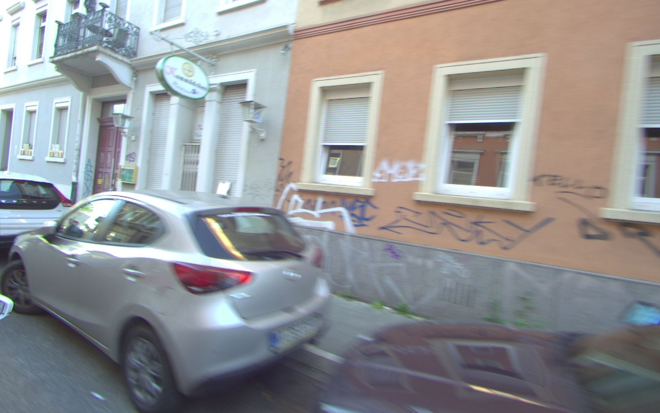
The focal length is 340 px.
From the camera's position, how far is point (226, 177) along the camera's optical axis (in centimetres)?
759

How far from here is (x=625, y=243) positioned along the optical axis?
3890mm

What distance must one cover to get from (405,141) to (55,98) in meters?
13.1

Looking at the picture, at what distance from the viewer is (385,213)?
5.36 meters

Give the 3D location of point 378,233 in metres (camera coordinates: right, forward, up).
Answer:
(0.75, 5.41, -0.28)

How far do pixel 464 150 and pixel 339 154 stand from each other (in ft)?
10.5

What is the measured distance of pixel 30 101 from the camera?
13.0 meters

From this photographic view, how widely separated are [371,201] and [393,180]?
1.58ft

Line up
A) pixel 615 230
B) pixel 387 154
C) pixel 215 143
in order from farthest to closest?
1. pixel 215 143
2. pixel 387 154
3. pixel 615 230

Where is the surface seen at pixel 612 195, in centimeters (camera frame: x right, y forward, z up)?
(329, 397, 23)

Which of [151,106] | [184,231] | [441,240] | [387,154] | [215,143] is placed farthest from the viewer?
[151,106]

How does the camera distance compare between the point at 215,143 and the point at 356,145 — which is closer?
the point at 356,145

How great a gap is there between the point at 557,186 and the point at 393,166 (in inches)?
86.0

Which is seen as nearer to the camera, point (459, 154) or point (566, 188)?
point (566, 188)

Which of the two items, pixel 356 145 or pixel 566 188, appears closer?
pixel 566 188

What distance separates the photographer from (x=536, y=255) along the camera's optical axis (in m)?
4.33

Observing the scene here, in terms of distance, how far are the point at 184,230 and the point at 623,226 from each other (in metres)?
4.63

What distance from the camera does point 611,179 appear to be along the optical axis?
3991 millimetres

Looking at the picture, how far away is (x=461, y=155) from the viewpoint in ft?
26.4

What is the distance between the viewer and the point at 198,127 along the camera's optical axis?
28.1 feet

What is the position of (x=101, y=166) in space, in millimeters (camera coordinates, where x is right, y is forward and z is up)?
(-7251, 10706, 1493)

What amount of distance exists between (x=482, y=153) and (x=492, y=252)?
5.26 m

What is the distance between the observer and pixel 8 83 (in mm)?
14242
